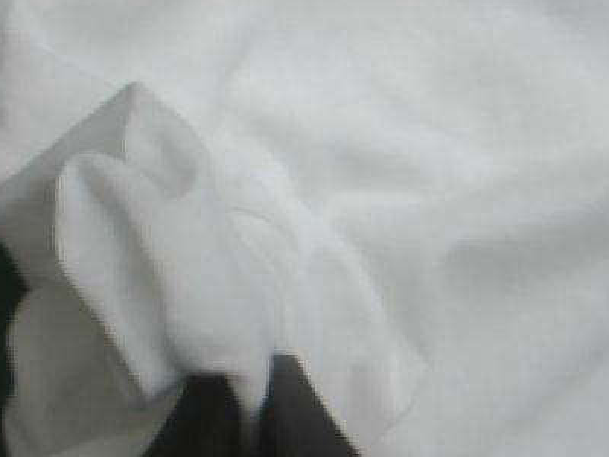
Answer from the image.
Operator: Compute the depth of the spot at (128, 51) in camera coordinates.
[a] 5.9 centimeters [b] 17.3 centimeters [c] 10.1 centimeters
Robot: [b]
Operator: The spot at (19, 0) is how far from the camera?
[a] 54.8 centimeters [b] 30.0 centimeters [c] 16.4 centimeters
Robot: [c]
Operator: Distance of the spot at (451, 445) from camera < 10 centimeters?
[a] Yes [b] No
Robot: [b]
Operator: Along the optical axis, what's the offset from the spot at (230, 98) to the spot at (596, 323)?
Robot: 2.8 centimeters.
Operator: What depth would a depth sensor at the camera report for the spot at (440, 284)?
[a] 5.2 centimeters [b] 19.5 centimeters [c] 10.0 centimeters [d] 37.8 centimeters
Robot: [b]
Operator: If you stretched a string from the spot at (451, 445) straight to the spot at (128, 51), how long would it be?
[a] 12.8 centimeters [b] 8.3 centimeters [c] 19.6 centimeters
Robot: [a]
